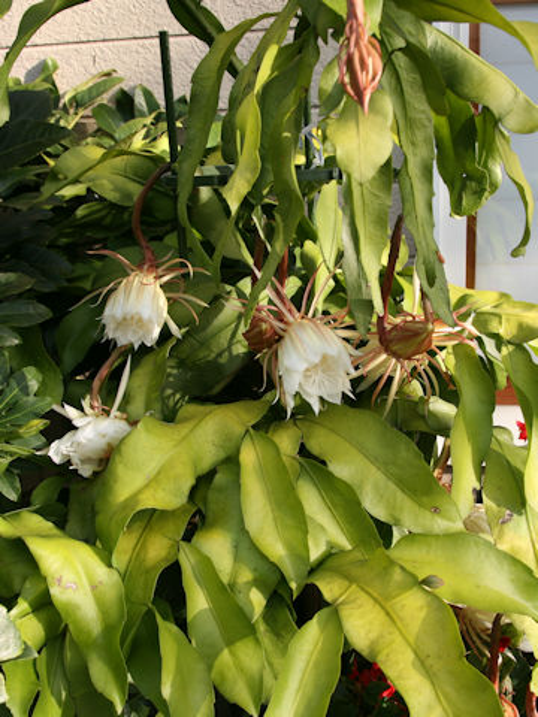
[request] Which sits closer to the camera, the broad green leaf at (417,171) or the thin hanging stem at (138,215), in this frame? Tell me briefly.
[reply] The broad green leaf, by the look of it.
[request] If I'm looking through this camera, how far away is the drooping leaf at (168,460)? [cm] Answer in a sentence.
[reply] The drooping leaf at (168,460) sits about 121 centimetres away.
[request] Judging by the image, how wide do you think the drooping leaf at (168,460) is? [cm] Tell me briefly.
[reply] roughly 9 centimetres
